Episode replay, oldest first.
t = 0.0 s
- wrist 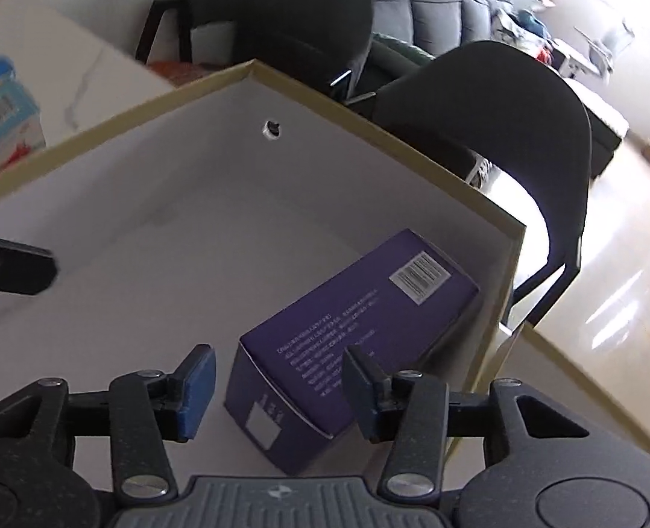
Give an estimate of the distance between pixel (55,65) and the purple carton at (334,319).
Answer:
Around 0.480 m.
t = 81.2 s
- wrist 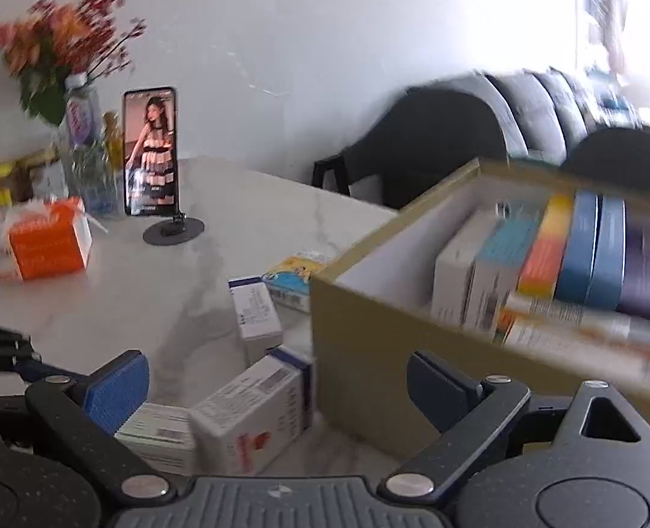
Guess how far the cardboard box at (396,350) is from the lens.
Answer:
That's 0.247 m.
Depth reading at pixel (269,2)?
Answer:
The camera is 0.969 m from pixel (269,2).
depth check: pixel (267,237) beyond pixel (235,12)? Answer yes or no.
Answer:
No.
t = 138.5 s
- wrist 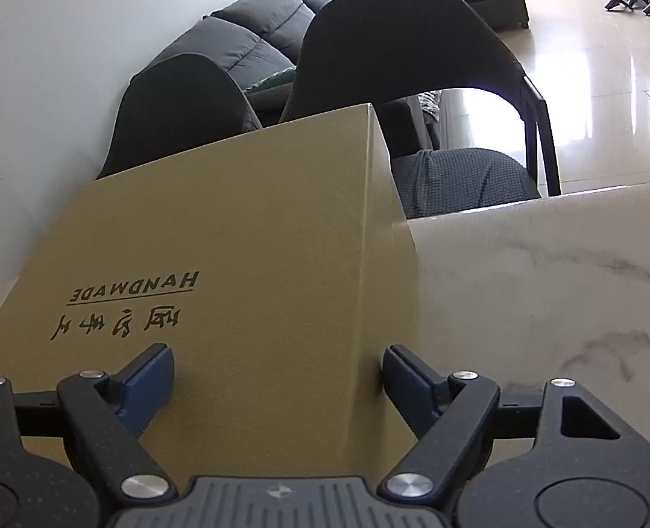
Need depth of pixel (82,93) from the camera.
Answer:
Somewhere near 1.064 m.
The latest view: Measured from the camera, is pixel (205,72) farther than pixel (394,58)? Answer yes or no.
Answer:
Yes.
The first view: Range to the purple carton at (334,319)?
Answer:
Its depth is about 0.234 m.
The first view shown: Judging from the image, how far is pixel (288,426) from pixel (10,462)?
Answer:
I get 0.170 m.
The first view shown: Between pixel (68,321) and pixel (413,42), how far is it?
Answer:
~1.755 m
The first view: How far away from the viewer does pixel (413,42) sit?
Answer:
1.650 m.
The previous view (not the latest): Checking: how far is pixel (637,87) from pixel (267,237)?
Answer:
It comes to 4.519 m.
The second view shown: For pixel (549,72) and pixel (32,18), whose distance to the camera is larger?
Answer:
That's pixel (549,72).
